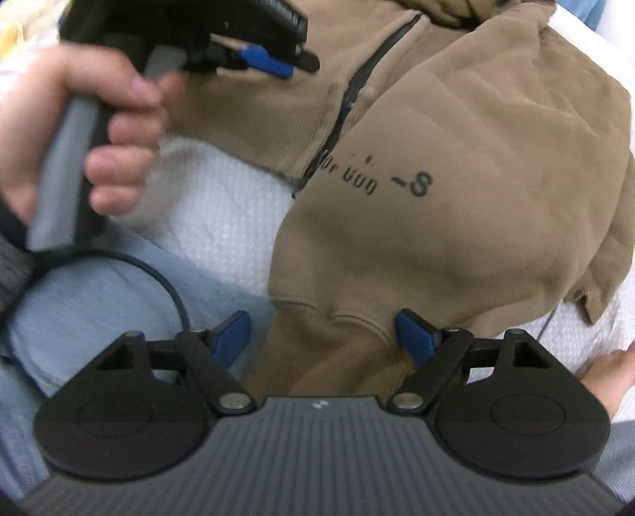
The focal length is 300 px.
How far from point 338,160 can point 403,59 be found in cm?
13.6

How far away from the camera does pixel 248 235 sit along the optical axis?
7.08 inches

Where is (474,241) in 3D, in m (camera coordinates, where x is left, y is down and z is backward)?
(-0.071, -0.003, -0.125)

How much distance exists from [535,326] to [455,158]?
12.2 cm

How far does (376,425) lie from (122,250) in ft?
0.68

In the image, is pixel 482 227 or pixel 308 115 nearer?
pixel 482 227

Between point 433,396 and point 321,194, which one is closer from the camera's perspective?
point 433,396

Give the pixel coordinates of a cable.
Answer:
(158, 276)

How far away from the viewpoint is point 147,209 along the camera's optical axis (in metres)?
0.19

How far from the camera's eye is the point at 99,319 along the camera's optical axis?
0.17 meters

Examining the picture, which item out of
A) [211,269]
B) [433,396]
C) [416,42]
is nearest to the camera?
[433,396]

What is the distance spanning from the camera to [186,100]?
0.20 metres

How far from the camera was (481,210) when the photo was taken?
0.417 feet

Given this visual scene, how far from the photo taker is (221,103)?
7.74 inches

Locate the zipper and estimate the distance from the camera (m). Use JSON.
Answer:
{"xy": [345, 107], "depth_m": 0.181}

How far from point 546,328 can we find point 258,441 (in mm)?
193

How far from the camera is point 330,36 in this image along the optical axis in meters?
0.24

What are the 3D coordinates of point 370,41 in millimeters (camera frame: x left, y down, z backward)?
(-43, -188, -220)

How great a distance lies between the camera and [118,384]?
53mm
